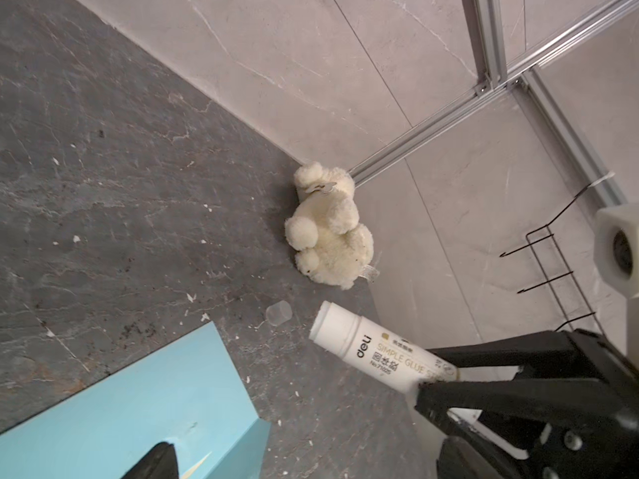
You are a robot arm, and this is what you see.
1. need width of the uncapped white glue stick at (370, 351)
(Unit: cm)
2.4 centimetres
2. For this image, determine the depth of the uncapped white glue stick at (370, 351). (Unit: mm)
171 millimetres
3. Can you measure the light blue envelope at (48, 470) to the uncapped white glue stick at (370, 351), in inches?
8.3 inches
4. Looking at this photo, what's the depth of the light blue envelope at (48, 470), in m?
0.206 metres
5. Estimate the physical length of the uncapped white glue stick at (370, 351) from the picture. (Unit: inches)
2.5 inches
